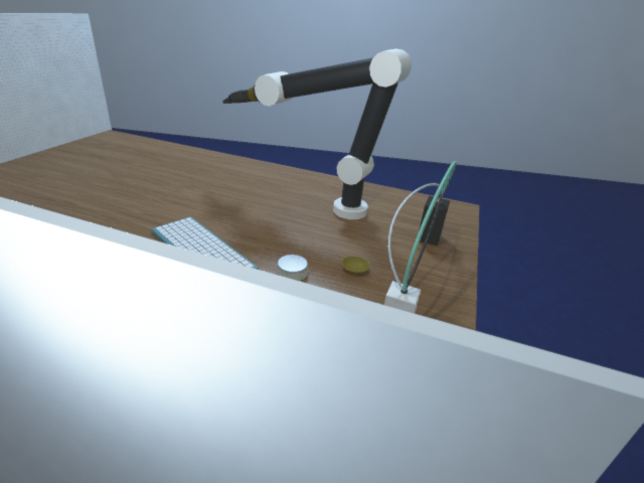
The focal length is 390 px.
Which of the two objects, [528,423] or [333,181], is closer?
[528,423]

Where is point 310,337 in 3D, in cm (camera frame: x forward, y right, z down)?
(33.7, -1.0, 8.2)

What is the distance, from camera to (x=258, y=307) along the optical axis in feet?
1.12

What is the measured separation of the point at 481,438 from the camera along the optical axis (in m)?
0.32

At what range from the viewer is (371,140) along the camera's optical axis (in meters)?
1.22

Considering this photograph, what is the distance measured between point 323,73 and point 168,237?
25.95 inches

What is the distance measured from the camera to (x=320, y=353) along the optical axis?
1.121ft

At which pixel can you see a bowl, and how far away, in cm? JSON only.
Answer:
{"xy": [355, 265], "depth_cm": 111.4}

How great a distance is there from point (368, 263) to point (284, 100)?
59.3 centimetres

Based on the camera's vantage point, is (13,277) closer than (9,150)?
Yes

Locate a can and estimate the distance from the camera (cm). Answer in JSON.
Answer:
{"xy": [292, 267], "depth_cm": 103.0}

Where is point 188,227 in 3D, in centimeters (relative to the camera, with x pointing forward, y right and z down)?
(119.5, -40.4, -4.1)

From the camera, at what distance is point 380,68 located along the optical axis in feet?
3.58

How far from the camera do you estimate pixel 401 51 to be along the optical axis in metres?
1.11

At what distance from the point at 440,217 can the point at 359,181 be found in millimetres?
288

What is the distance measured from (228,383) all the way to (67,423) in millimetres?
377

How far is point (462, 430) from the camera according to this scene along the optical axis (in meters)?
0.33

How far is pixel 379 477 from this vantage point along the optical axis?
39.8 centimetres

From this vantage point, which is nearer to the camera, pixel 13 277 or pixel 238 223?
pixel 13 277
